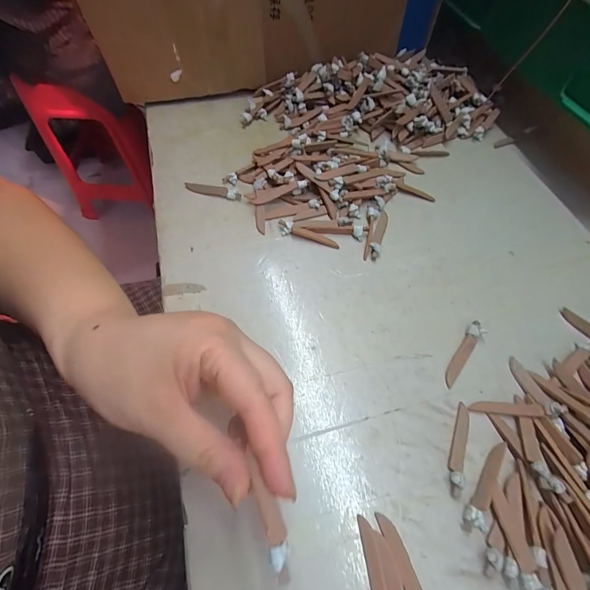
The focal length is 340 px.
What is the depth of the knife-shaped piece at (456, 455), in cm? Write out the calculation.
Opposite edges: (462, 402), (453, 496)
Actual size ≈ 6.2 cm
Size in the image = √((462 - 453)² + (496 - 402)²) = 94 px
Distance from the camera = focal length · actual size / size in the image = 340 · 6.2 / 94 = 22.4 cm
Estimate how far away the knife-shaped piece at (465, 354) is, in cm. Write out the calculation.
Opposite edges: (480, 324), (445, 380)
Actual size ≈ 5.1 cm
Size in the image = √((480 - 445)² + (380 - 324)²) = 66 px
Distance from the camera = focal length · actual size / size in the image = 340 · 5.1 / 66 = 26.3 cm
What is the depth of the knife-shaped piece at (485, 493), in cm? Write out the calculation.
Opposite edges: (502, 442), (480, 531)
Actual size ≈ 5.7 cm
Size in the image = √((502 - 480)² + (531 - 442)²) = 92 px
Distance from the camera = focal length · actual size / size in the image = 340 · 5.7 / 92 = 21.1 cm
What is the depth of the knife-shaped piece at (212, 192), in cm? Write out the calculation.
Opposite edges: (184, 185), (241, 196)
Actual size ≈ 5.8 cm
Size in the image = √((241 - 184)² + (196 - 185)²) = 58 px
Distance from the camera = focal length · actual size / size in the image = 340 · 5.8 / 58 = 34.0 cm
